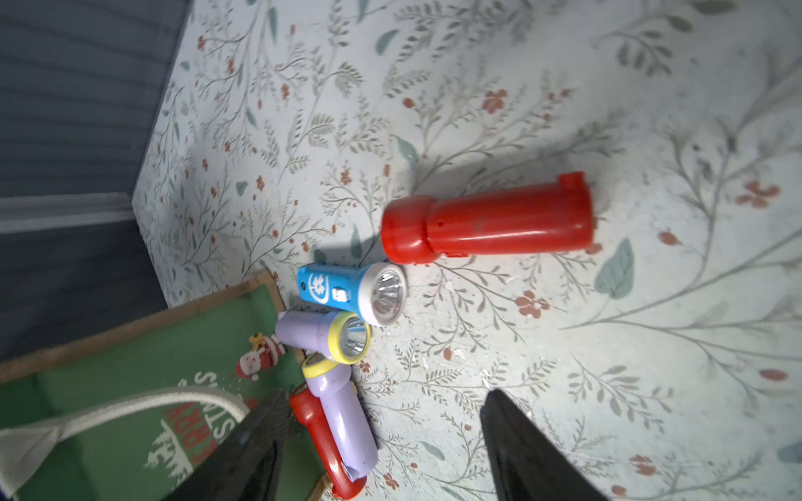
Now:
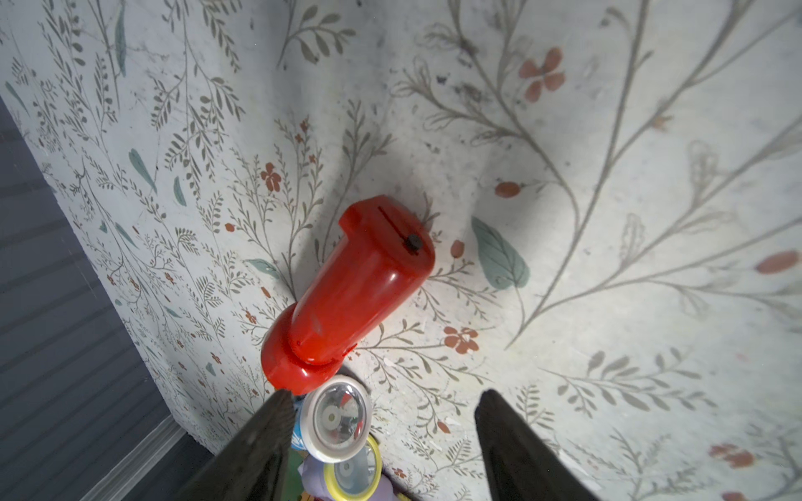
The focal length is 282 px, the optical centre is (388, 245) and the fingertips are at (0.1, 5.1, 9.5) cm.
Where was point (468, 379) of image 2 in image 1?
[507, 332]
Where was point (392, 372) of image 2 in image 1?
[444, 294]
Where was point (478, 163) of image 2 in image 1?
[666, 211]
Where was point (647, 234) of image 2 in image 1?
[723, 318]
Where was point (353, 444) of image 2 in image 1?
[389, 319]
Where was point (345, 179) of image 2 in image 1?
[558, 149]
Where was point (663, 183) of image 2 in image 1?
[757, 297]
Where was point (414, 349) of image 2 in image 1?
[484, 290]
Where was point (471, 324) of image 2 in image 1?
[551, 300]
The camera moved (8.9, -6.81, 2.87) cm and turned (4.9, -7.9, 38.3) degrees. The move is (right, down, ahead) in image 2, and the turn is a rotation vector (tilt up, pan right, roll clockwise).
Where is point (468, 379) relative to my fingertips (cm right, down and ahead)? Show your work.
Match in image 1: (507, 332)
Lens distortion: small
With the camera's turn undone = (507, 332) rotated by (-4.9, 7.9, -38.3) degrees = (597, 249)
Parallax in y = 249 - 379 = -130 px
Pixels from centre = 249 - 245 = 4 px
Depth = (focal length * move down - pixels from centre * move ahead) / parallax = (282 * (-6.81) - 4 * 2.87) / (-130) = (-1920.42 - 11.48) / (-130) = -1931.9 / (-130) = 14.9 cm
Right of the camera ≈ 4.2 cm
Down from the camera ≈ 6.6 cm
Offset = (right, down, depth) - fingertips = (4.2, 6.6, 14.9) - (0.1, 5.1, 9.5) = (4.1, 1.5, 5.4) cm
Between the fingers? no
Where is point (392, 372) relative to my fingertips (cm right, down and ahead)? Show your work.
Match in image 1: (444, 294)
Lens distortion: small
With the camera's turn undone = (444, 294) rotated by (-4.9, 7.9, -38.3) degrees = (512, 259)
Parallax in x = 512 - 392 = 120 px
Pixels from centre = 512 - 388 = 124 px
Depth = (focal length * move right - pixels from centre * move ahead) / parallax = (282 * 8.9 - 124 * 2.87) / 120 = (2509.8 - 355.88) / 120 = 2153.92 / 120 = 17.9 cm
Right of the camera ≈ 0.2 cm
Down from the camera ≈ 7.5 cm
Offset = (right, down, depth) - fingertips = (0.2, 7.5, 17.9) - (0.1, 5.1, 9.5) = (0.1, 2.4, 8.4) cm
Between the fingers? no
